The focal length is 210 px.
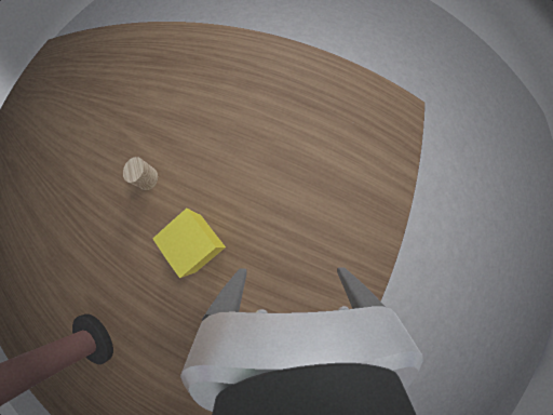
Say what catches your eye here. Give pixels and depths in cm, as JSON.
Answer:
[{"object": "cylinder", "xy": [139, 174], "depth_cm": 23.5}, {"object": "cube", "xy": [188, 243], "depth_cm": 21.2}]

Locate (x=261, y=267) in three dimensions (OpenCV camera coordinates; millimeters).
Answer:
(-18, 76, 264)

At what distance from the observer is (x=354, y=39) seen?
1.18 meters

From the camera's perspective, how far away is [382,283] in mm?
265

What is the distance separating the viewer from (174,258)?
20.9cm

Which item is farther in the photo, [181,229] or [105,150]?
[105,150]

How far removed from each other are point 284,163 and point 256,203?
67mm

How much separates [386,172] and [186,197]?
0.965ft

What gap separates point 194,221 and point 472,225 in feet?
5.03

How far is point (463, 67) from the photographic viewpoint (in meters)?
1.28

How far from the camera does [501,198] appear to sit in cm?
101.9

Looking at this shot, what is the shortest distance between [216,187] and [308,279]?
0.17 meters

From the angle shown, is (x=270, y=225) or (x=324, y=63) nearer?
(x=270, y=225)

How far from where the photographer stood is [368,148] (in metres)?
0.30

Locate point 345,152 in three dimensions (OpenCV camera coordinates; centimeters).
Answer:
(10.1, -8.0, 29.8)

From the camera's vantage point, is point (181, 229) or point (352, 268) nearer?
point (181, 229)

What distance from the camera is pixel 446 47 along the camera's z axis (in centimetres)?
132.6

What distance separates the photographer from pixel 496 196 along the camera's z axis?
1017 mm
